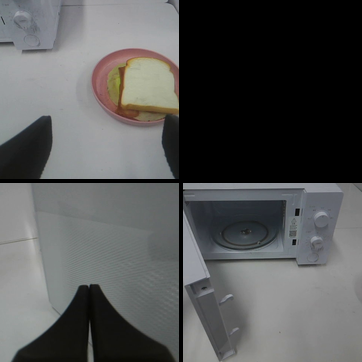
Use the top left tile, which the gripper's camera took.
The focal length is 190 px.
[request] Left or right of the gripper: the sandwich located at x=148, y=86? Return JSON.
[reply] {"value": "right"}
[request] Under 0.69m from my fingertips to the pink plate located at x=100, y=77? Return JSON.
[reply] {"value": true}
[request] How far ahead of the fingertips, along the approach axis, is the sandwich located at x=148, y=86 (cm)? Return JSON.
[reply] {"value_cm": 24.7}
